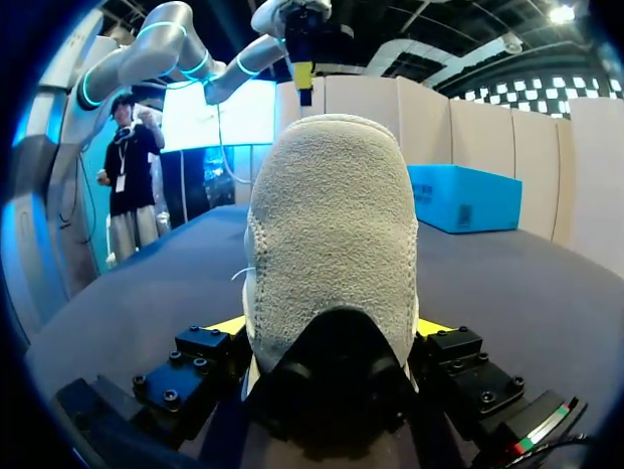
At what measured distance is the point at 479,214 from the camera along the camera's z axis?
1.166 ft

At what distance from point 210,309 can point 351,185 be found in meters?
0.16

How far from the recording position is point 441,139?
172.2 centimetres

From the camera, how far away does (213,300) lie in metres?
0.18

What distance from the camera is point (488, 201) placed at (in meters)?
0.35

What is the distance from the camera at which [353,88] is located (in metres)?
1.59

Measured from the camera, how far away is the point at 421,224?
1.429 feet

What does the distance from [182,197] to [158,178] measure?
620 millimetres

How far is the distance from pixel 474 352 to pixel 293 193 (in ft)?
0.32

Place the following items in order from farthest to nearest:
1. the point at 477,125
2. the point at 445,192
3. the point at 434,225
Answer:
the point at 477,125
the point at 434,225
the point at 445,192

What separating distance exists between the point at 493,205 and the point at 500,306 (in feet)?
1.17

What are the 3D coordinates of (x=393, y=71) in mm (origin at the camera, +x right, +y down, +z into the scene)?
(1879, -4028, 3779)

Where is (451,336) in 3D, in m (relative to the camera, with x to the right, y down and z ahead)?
(0.057, 0.043, 0.066)

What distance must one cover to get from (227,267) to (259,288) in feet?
0.66

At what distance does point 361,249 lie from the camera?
0.07 m

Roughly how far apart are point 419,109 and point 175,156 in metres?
2.31

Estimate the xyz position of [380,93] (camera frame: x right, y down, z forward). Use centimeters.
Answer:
(59.0, -129.8, 154.4)

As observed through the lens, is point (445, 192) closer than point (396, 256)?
No

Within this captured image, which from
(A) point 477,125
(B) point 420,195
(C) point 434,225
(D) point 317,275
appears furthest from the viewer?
(A) point 477,125

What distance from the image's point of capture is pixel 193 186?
1.86 meters

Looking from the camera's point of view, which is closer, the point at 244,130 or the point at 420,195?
the point at 420,195

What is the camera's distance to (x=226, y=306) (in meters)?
0.17
